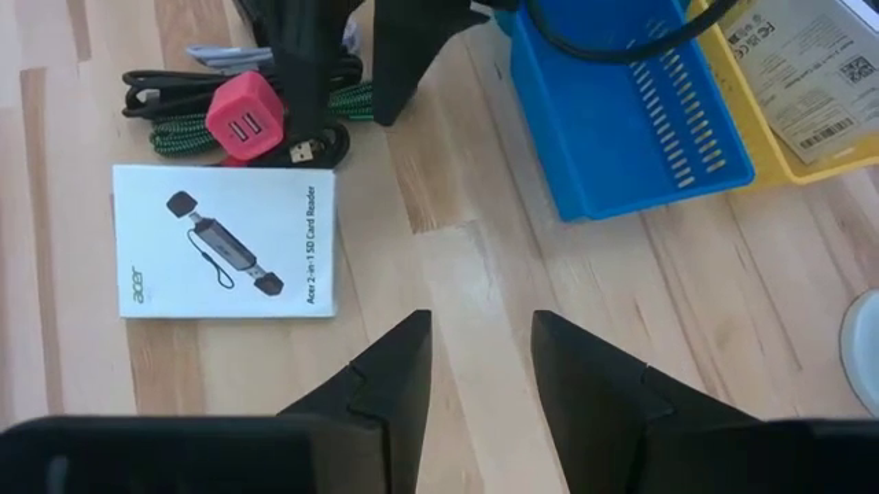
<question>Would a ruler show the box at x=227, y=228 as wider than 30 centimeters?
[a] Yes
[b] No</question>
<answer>b</answer>
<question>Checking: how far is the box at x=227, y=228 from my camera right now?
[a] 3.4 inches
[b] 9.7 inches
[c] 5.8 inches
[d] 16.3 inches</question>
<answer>b</answer>
